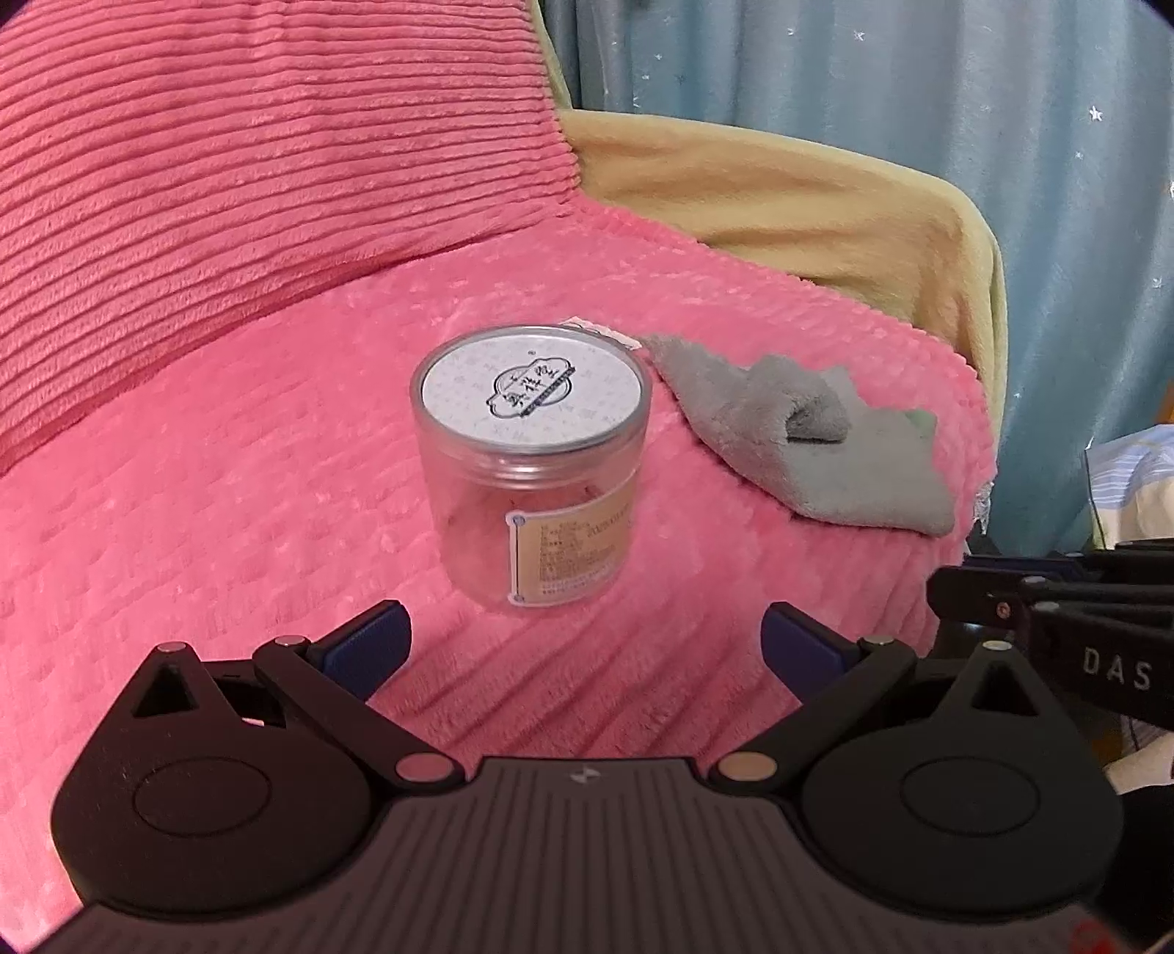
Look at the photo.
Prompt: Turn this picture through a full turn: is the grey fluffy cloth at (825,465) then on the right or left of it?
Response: right

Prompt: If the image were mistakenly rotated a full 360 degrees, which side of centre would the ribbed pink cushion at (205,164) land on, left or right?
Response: left

